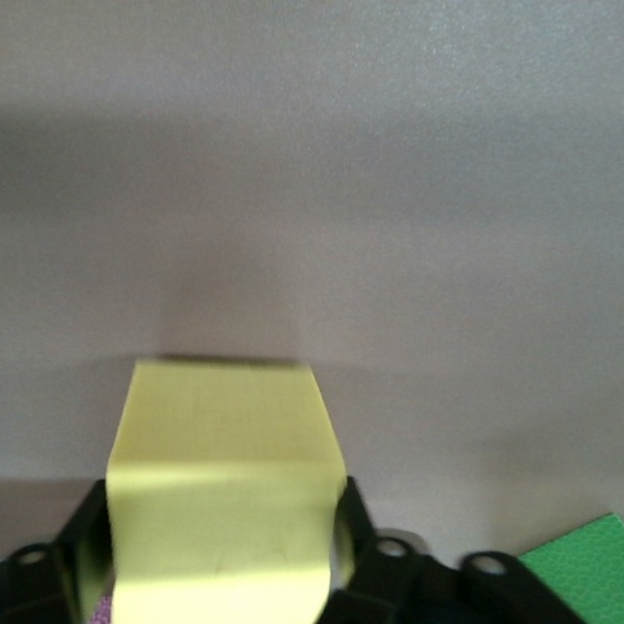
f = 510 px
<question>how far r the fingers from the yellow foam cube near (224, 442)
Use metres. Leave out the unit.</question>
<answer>0.03</answer>
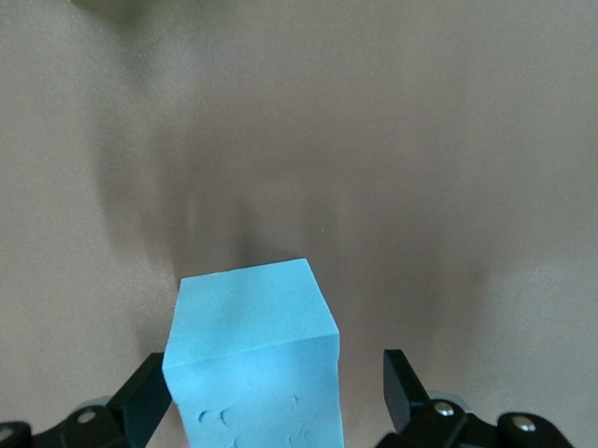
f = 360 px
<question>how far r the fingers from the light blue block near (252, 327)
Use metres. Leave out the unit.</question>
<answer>0.05</answer>
